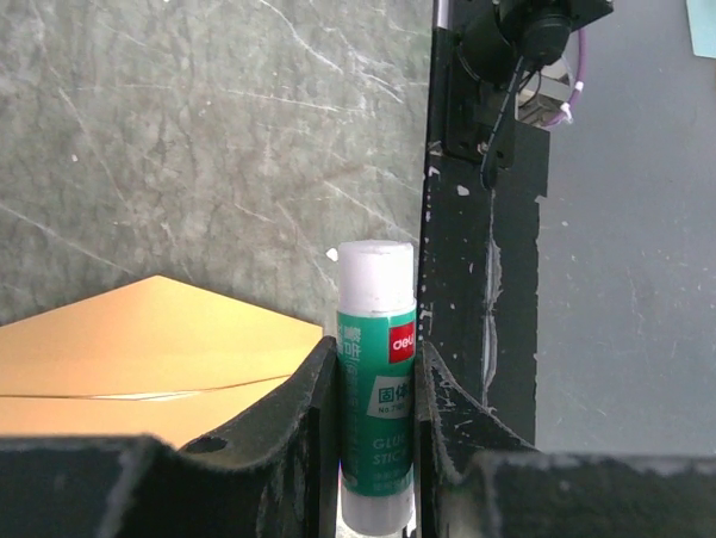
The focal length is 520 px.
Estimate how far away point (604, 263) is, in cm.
50.7
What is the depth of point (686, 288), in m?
0.553
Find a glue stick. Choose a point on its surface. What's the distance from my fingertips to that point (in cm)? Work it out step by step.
Where the fingertips would meet: pixel (382, 350), depth ≈ 14.9 cm
Glue stick: pixel (374, 261), depth ≈ 11.3 cm
Forward = object depth - fingertip depth = 11.3 - 14.9 = -3.6 cm
Right of the fingertips ≈ 0.0 cm
Down from the fingertips ≈ -2.4 cm
Distance = √(forward² + right² + down²) = √((-3.6)² + 0.0² + (-2.4)²) = 4.3 cm
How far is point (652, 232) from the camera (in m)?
0.540
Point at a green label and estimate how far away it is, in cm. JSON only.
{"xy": [374, 339], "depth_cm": 11.6}
